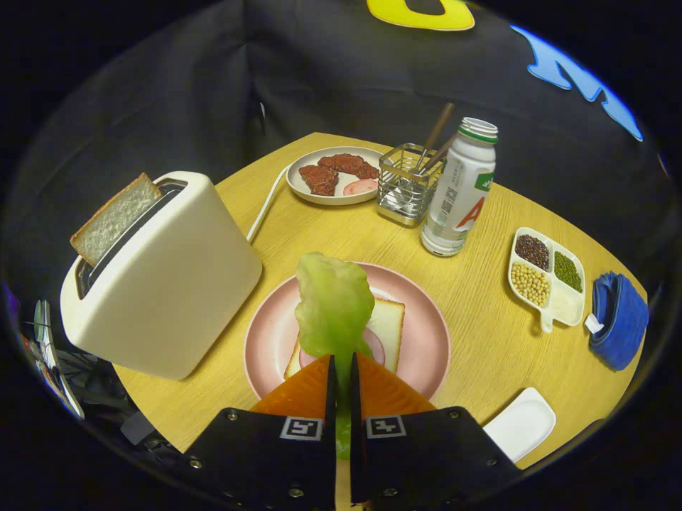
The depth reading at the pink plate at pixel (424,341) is 20.1 cm.
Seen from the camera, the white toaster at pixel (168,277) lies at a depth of 15.0 cm.
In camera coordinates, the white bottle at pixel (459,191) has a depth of 20.6 cm.
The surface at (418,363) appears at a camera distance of 19.1 cm.
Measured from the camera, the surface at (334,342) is 14.2 cm away.
